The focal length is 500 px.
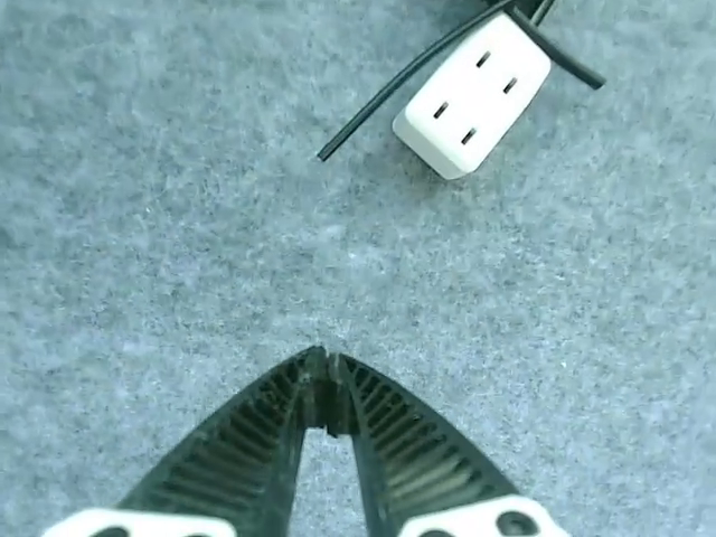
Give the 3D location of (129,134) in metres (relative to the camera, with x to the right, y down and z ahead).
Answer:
(-0.083, -0.047, 0.174)

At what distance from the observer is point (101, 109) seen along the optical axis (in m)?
0.17

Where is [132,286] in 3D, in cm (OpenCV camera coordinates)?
(-8.4, 0.6, 17.8)

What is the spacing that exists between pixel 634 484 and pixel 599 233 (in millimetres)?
98

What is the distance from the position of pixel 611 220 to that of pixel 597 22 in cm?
7.2

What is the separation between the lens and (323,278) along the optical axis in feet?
0.60

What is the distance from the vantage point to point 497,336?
18.8 cm

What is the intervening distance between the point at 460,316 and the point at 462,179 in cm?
5.0

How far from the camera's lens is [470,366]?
0.617 ft

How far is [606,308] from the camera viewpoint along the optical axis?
190 mm

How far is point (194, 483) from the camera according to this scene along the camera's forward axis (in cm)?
8.4

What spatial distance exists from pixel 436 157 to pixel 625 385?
0.372 feet

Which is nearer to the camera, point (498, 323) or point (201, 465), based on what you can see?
point (201, 465)

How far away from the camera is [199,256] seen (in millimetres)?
179

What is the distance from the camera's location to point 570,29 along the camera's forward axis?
0.18 meters

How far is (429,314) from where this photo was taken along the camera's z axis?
0.19 m

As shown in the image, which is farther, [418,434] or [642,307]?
[642,307]

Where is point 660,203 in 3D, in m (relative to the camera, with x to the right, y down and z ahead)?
(0.108, -0.025, 0.189)

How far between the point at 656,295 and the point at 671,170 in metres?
0.05

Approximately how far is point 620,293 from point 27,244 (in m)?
0.21
